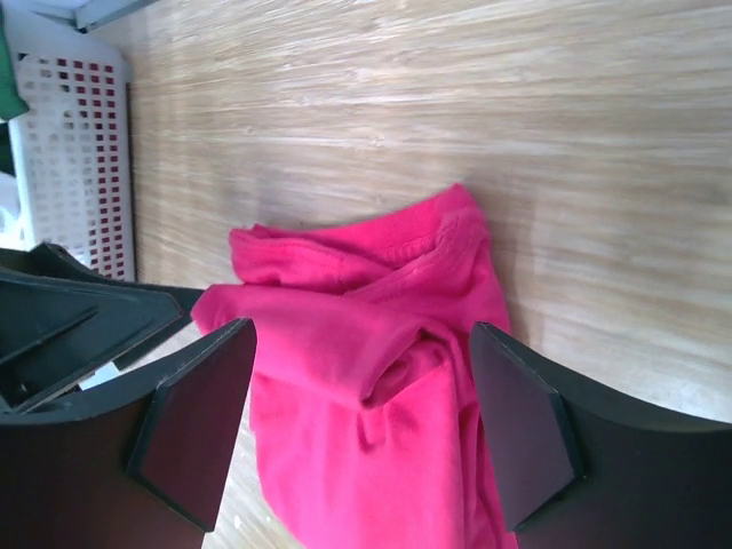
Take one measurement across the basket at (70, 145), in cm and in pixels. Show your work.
Actual span: about 10.1 cm
Opposite edges: (12, 143), (127, 137)
Span in the image = sqrt((127 - 12)^2 + (143 - 137)^2) = 115 px
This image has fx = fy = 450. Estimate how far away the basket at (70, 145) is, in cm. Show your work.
Distance from the camera = focal length * actual span / span in the image = 450 * 10.1 / 115 = 39.5 cm
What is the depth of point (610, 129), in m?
0.155
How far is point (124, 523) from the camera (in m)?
0.075
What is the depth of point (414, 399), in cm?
18.7
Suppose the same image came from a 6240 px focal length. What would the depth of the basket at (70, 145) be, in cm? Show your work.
Distance from the camera = focal length * actual span / span in the image = 6240 * 10.1 / 115 = 548.0 cm
